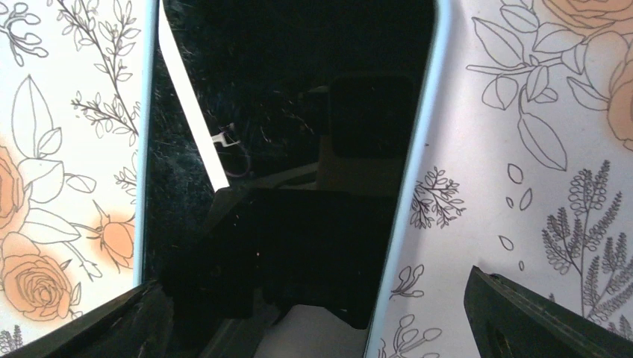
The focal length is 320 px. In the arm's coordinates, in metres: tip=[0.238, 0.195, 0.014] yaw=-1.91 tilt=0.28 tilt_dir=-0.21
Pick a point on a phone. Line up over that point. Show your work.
Phone: at (298, 97)
Spot straight below the gripper: (325, 285)
Gap right in the image ≈ -0.007 m
Gap up in the image ≈ 0.058 m
Image right, in the arm's axes = (cos(yaw), sin(yaw)) = (cos(-1.91), sin(-1.91)) = (-0.333, -0.943)
Image up, in the arm's axes = (-sin(yaw), cos(yaw)) = (0.943, -0.333)
Move = gap right * image right + gap up * image up = -0.007 * (-0.333, -0.943) + 0.058 * (0.943, -0.333) = (0.057, -0.013) m
New position = tip + move = (0.238, 0.195) + (0.057, -0.013) = (0.295, 0.182) m
Distance to move = sqrt(0.057^2 + (-0.013)^2) = 0.058 m
Lined up before the move (within 0.02 m)? 0.058 >= 0.02, so no
